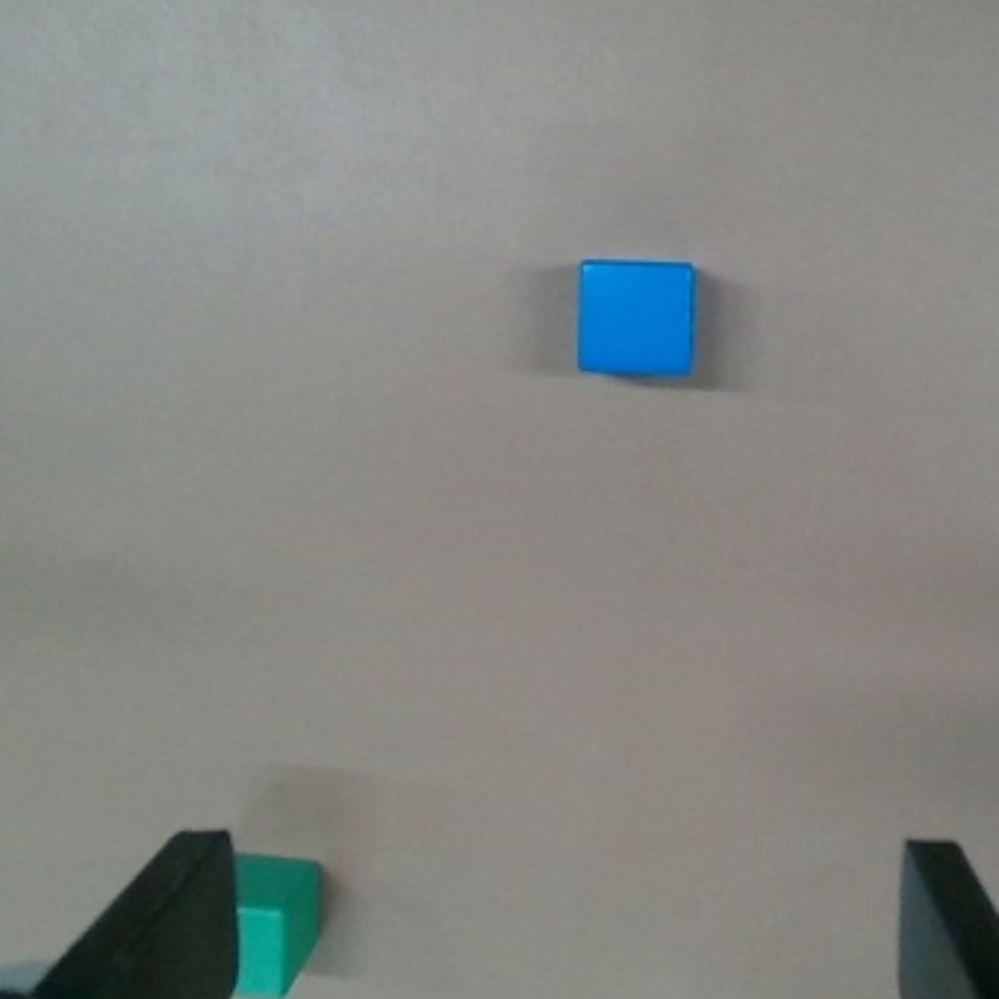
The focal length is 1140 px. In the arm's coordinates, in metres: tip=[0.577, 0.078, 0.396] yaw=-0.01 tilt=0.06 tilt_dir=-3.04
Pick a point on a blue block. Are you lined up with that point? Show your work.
Blue block: at (638, 302)
Where the gripper would land: (677, 474)
Error right in the picture ≈ -0.015 m
Error up in the picture ≈ 0.083 m
Picture right, in the arm's axes = (cos(yaw), sin(yaw)) = (cos(-0.01), sin(-0.01)) = (1.000, -0.010)
Picture up, in the arm's axes = (-sin(yaw), cos(yaw)) = (0.010, 1.000)
Move = error right × picture right + error up × picture up = -0.015 × (1.000, -0.010) + 0.083 × (0.010, 1.000) = (-0.014, 0.083) m
Goal = tip + move = (0.577, 0.078) + (-0.014, 0.083) = (0.563, 0.161) m
Distance to move = √((-0.014)² + 0.083²) = 0.084 m
Lined up (within 0.02 m)? 0.084 ≥ 0.02, so no
